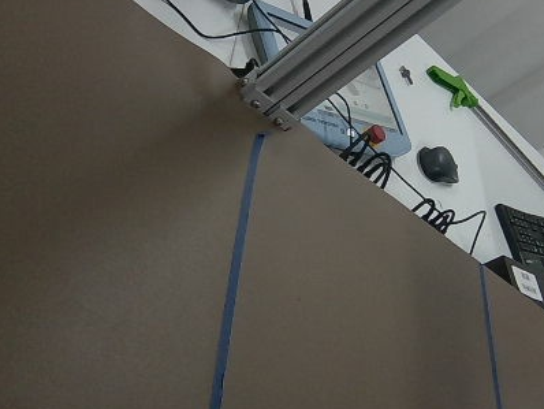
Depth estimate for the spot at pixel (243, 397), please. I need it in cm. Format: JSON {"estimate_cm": 49.0}
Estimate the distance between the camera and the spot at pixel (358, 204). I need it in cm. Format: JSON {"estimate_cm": 71.8}
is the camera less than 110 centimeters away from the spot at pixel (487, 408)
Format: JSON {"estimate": true}
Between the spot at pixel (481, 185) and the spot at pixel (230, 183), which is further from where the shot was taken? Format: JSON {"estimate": "spot at pixel (481, 185)"}
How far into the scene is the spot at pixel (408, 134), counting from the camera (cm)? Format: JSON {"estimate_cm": 113.5}
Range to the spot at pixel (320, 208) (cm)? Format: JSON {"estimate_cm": 66.4}
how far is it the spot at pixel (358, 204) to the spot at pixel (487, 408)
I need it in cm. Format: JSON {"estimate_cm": 27.5}
